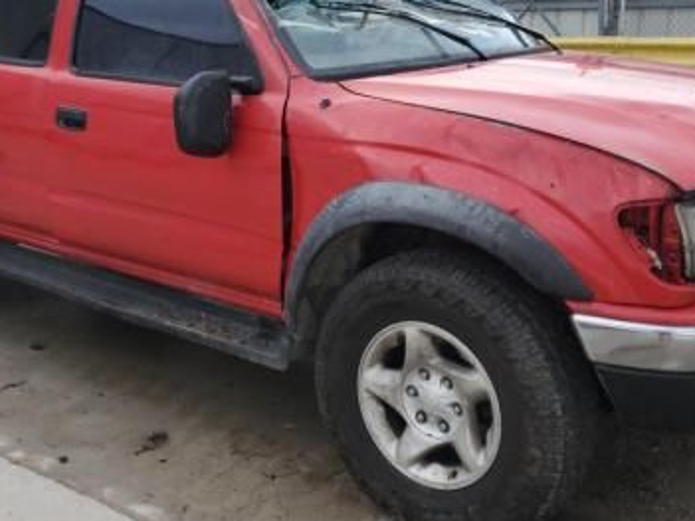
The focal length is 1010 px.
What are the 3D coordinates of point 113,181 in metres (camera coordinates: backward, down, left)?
(-3.67, -0.29, 0.86)

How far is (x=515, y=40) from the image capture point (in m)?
4.04

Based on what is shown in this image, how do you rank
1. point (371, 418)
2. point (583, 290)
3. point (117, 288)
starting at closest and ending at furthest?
point (583, 290)
point (371, 418)
point (117, 288)

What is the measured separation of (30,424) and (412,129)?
1.98 meters

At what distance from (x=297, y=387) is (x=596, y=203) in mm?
1959

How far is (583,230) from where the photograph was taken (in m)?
2.57

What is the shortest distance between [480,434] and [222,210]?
44.4 inches

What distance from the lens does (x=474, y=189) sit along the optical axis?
2732 mm

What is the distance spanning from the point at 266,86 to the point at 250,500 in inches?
52.5

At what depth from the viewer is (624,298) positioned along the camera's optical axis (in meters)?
2.55

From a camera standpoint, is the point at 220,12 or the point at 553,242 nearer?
the point at 553,242

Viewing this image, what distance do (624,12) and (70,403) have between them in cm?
1018

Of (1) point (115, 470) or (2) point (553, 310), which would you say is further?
(1) point (115, 470)

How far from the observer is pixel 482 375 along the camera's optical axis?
9.14 feet

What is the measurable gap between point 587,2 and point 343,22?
10102 millimetres

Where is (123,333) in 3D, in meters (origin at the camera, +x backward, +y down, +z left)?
(-4.81, 0.35, 1.07)

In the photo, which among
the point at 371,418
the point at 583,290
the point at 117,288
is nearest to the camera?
the point at 583,290

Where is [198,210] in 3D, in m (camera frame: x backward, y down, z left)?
(-3.41, -0.17, 0.51)

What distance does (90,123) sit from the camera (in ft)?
12.1

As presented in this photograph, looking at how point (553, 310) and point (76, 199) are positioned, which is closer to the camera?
point (553, 310)

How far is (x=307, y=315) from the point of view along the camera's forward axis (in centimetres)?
320

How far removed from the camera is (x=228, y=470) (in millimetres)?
3485

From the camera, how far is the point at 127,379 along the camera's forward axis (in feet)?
14.0
